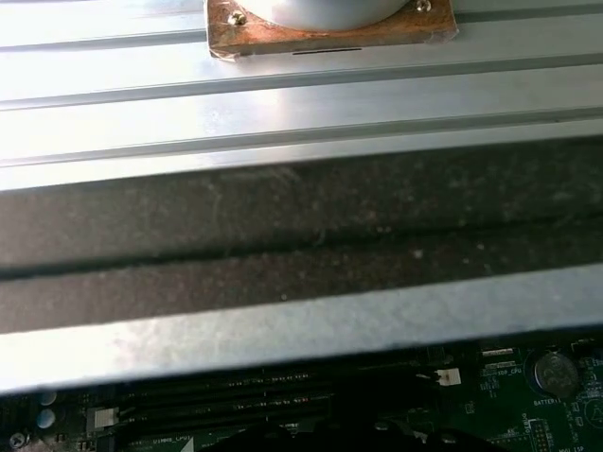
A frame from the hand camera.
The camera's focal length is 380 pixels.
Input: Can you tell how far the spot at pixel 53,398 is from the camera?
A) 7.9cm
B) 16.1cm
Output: B) 16.1cm
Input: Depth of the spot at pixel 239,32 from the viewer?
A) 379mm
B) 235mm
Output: B) 235mm
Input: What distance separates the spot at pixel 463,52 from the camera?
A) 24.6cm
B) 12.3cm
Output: A) 24.6cm
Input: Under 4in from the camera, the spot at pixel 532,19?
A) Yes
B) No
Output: B) No
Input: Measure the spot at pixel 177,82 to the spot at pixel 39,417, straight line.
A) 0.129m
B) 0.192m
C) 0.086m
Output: B) 0.192m
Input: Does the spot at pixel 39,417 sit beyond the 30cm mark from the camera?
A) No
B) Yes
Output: A) No
